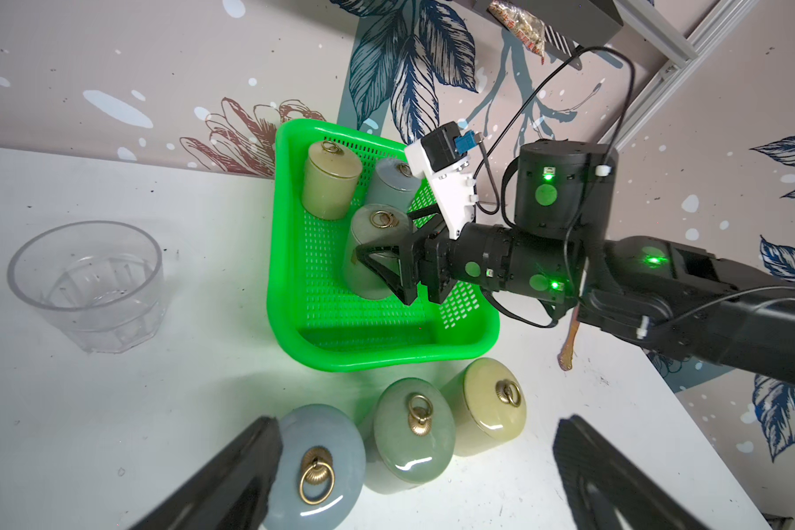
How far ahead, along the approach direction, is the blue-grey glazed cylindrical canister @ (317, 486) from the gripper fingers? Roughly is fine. 2 inches
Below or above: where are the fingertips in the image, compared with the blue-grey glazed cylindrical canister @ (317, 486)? above
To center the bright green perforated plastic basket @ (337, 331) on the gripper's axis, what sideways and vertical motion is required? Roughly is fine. left by 4 inches, then down by 6 inches
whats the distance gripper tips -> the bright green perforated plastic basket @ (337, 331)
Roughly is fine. 12 inches
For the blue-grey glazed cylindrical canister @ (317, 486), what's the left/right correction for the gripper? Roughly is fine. left by 3 inches
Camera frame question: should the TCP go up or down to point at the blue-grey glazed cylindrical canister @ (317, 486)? down
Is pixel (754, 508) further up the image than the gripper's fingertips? no
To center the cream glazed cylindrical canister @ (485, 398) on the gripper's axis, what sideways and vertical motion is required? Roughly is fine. right by 3 inches, then down by 7 inches
